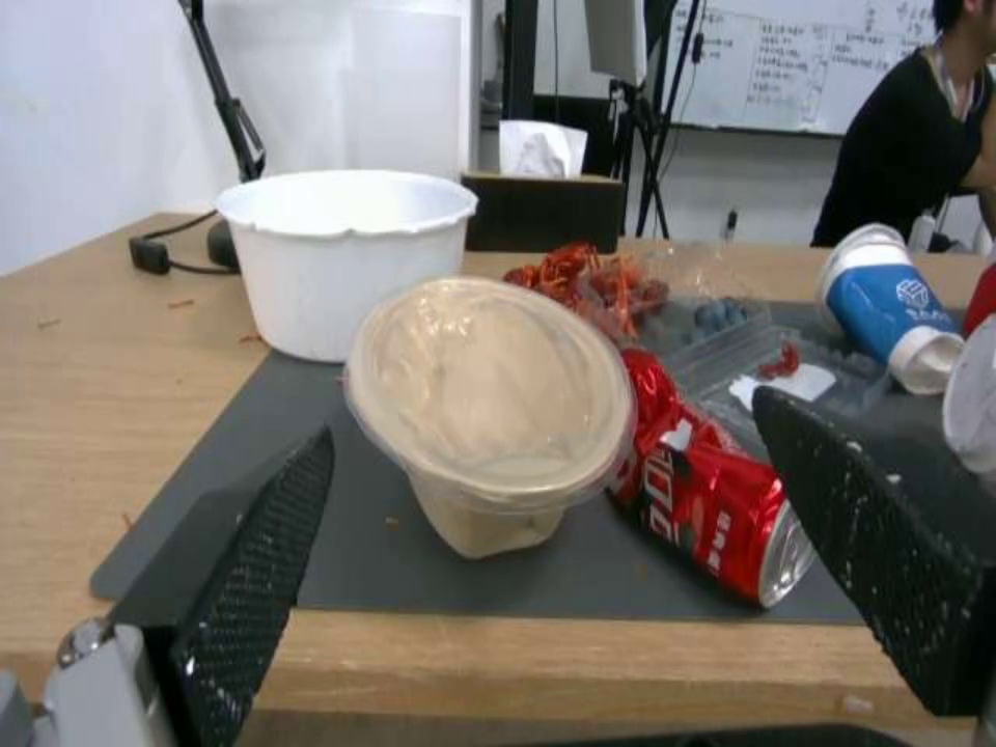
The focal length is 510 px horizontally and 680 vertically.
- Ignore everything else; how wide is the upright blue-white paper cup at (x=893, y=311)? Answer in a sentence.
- A grasp on the upright blue-white paper cup at (x=893, y=311) requires a jaw opening of about 8.2 centimeters.
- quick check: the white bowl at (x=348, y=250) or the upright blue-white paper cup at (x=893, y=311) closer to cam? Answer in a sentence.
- Of the white bowl at (x=348, y=250) and the upright blue-white paper cup at (x=893, y=311), the lower depth value goes to the white bowl.
